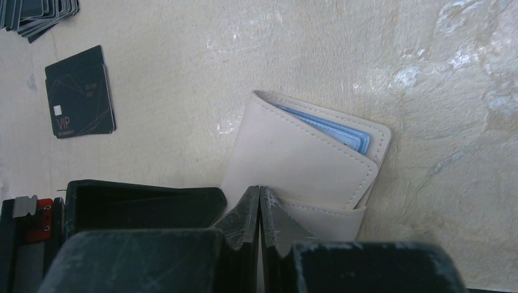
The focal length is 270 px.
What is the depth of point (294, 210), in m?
0.14
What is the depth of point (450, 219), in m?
0.12
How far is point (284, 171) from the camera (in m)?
0.15
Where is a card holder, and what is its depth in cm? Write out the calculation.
Position in the image: (299, 159)
Edge pixels: (233, 146), (371, 187)
Size in pixels = sqrt((371 - 233)^2 + (187 - 146)^2) = 144 px
True size: about 8.0 cm
Distance = focal length * true size / size in pixels = 270 * 8.0 / 144 = 15.0 cm
